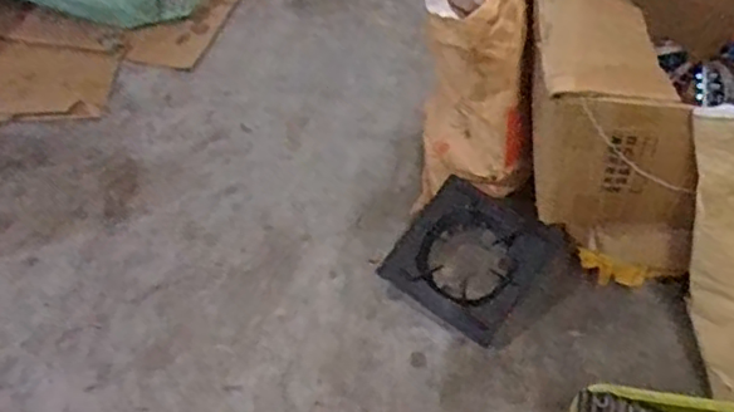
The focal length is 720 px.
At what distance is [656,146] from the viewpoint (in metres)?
1.13

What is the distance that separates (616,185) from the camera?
119.9 cm

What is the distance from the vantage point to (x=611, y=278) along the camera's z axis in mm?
1436

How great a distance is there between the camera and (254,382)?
149.6 cm

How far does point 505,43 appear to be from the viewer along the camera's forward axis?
1.25 metres

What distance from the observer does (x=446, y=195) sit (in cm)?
158.4

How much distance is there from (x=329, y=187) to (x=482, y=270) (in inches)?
18.66

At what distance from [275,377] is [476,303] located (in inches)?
17.68

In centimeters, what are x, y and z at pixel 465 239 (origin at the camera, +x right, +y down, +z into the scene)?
(21.4, 7.2, 155.4)

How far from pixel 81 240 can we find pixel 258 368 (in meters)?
0.57

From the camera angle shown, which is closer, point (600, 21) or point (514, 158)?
point (600, 21)

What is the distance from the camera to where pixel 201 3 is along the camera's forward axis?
6.857 feet

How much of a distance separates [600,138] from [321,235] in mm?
842

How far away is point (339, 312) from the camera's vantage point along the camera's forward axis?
1.57 meters

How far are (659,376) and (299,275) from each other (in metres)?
0.79

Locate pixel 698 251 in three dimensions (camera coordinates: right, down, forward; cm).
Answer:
(56.1, 7.8, 121.5)

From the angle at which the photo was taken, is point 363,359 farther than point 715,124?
Yes

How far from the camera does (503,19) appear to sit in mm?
1236

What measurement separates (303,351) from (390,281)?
0.24 m

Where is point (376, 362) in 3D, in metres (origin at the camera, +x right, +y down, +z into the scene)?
(0.020, 0.326, 1.493)

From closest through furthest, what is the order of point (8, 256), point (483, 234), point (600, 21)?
point (600, 21) → point (483, 234) → point (8, 256)

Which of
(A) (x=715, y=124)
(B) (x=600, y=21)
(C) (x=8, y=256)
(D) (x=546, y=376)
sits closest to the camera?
(A) (x=715, y=124)
